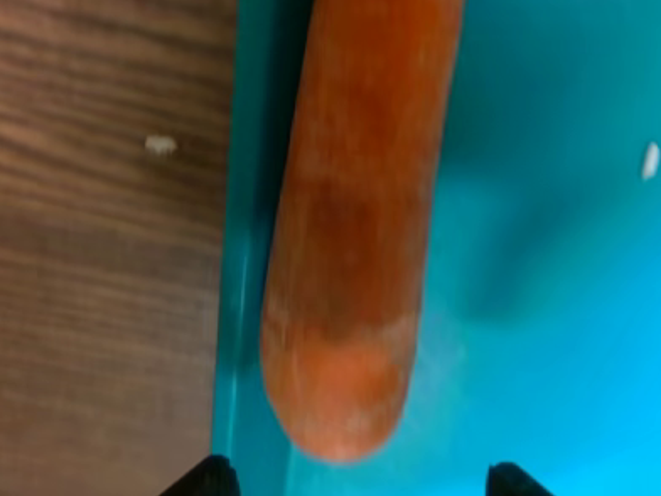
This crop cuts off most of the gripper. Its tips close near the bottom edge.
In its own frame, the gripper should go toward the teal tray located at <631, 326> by 2.3 in right and 0.6 in up.
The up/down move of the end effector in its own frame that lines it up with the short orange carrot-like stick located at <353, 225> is 1.8 in up.
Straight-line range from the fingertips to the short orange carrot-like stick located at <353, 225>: 1.8 in.
